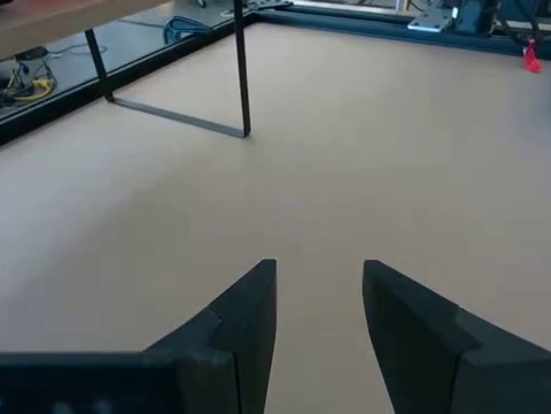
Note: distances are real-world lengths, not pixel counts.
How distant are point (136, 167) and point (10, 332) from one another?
168 millimetres

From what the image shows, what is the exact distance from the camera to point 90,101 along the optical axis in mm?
455

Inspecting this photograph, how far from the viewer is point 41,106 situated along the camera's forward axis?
417 mm

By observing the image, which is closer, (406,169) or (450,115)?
(406,169)

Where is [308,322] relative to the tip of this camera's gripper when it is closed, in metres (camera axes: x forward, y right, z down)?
(0.109, 0.006, 0.048)

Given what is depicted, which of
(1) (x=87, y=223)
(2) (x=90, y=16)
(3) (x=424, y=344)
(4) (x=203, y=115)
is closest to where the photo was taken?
(3) (x=424, y=344)

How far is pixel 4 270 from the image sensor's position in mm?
269

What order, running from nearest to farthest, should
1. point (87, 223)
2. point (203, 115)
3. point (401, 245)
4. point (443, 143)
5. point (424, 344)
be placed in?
1. point (424, 344)
2. point (401, 245)
3. point (87, 223)
4. point (443, 143)
5. point (203, 115)

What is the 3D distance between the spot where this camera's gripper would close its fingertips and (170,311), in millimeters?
153

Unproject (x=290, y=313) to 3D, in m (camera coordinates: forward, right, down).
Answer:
(0.224, 0.010, 0.064)

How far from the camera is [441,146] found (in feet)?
1.122

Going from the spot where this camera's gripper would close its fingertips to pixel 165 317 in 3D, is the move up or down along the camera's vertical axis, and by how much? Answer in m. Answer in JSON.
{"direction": "down", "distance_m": 0.048}

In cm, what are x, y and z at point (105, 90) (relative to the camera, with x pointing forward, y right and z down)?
(44.8, -20.3, -13.9)

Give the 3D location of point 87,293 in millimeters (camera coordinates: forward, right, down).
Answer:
(248, -124, 57)

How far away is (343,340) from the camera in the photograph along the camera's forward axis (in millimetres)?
208

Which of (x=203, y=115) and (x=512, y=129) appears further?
(x=203, y=115)

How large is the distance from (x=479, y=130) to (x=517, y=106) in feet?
0.244

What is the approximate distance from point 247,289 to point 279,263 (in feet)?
0.557

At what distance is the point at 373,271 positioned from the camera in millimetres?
96

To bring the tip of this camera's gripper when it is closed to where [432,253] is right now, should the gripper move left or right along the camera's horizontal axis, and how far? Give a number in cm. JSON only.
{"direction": "right", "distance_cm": 9.3}

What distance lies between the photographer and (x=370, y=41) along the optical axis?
0.563 metres

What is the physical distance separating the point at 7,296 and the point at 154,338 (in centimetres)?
11.4

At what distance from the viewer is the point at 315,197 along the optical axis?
30.0 cm

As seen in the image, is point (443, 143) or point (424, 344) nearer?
point (424, 344)

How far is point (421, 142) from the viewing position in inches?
13.74

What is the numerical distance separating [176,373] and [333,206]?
0.262 m

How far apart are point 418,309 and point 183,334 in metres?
0.045
